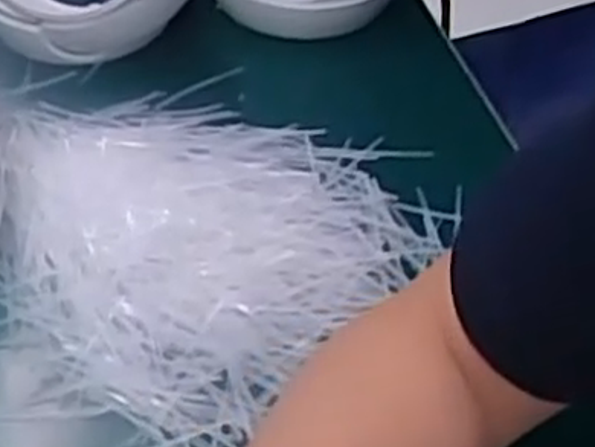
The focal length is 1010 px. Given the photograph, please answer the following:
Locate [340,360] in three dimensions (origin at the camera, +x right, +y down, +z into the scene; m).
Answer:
(0.014, 0.046, 0.341)

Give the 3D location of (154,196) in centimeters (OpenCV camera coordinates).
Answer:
(-6.6, -1.3, 46.2)

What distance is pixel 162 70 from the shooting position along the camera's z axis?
541mm

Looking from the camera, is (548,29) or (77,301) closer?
(77,301)

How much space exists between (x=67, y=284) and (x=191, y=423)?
3.44 inches

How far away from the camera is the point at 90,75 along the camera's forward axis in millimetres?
532

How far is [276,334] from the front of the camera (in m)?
0.42

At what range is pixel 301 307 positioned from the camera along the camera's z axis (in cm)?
43.4

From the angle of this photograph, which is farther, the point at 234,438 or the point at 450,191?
the point at 450,191

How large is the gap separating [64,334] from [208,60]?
0.20 meters

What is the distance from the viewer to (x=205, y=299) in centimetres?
42.9

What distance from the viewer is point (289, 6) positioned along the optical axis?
0.55 metres

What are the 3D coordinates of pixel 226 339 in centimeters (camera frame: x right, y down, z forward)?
(-3.0, 4.8, 42.0)

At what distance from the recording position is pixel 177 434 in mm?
390

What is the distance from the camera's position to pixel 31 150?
0.49m

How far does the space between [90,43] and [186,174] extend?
109 mm

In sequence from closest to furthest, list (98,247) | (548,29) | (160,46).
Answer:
(98,247)
(160,46)
(548,29)

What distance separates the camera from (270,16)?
22.01 inches

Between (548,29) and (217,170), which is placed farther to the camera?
(548,29)

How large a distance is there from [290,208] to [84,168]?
0.328ft

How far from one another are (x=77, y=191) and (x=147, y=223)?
40mm

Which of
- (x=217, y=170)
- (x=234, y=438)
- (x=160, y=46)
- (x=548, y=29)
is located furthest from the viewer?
(x=548, y=29)
